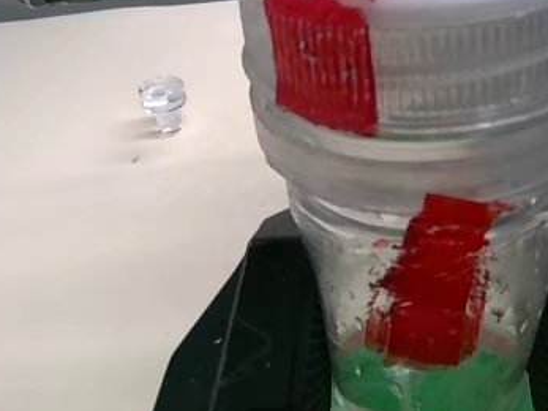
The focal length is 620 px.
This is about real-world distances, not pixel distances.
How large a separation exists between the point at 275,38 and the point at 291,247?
0.026m

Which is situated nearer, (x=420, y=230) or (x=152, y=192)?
(x=420, y=230)

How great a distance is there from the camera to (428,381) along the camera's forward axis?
2.70 inches

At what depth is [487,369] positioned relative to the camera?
68mm

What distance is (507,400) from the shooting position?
2.87 inches

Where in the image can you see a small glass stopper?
[165,95]

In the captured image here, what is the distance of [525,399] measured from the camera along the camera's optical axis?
7.5cm

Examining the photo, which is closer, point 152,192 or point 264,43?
point 264,43

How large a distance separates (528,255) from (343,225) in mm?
19

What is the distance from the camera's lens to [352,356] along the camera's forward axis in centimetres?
7.1

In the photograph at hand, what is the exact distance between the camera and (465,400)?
0.232 ft

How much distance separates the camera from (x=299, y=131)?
5.7 centimetres

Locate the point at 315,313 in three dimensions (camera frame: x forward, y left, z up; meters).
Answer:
(0.067, -0.004, -0.011)

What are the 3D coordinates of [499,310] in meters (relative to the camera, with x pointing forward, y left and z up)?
(0.063, -0.023, -0.011)

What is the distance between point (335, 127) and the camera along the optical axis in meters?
0.055

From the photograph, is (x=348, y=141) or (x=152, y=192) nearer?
(x=348, y=141)
